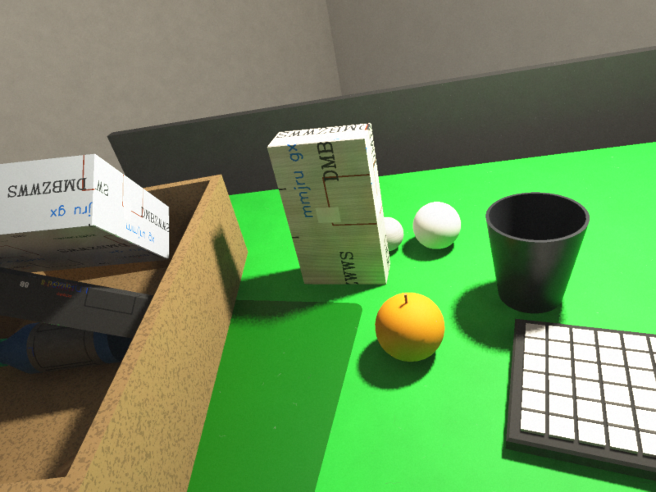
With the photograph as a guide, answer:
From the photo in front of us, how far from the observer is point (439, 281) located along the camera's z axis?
0.516m

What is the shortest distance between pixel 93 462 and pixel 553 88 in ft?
2.627

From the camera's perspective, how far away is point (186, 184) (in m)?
0.572

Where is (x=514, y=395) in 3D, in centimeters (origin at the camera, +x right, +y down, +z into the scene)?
(14.8, 11.9, 36.5)

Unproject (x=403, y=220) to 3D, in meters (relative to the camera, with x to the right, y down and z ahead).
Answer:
(0.103, -0.034, 0.635)

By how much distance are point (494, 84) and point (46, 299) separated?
70.6 centimetres

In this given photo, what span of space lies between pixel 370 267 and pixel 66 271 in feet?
1.422

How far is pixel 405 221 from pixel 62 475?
0.466m

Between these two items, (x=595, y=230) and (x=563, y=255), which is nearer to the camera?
(x=563, y=255)

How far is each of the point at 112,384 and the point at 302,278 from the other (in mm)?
275

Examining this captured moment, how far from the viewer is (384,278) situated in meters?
0.524

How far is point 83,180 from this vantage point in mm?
382

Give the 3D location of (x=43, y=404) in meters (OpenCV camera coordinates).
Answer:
(-0.290, 0.161, 0.468)

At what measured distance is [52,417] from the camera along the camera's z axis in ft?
1.480

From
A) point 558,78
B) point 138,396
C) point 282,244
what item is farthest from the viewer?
point 558,78

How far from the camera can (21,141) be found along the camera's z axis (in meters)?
2.306

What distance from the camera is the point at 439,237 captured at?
53.4cm

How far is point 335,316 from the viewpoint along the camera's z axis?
0.501 meters

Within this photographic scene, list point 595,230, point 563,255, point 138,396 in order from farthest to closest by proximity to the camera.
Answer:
point 595,230, point 563,255, point 138,396

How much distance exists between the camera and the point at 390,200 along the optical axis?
0.688 m

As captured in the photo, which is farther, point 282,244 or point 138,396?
point 282,244

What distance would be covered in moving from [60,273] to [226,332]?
305 mm
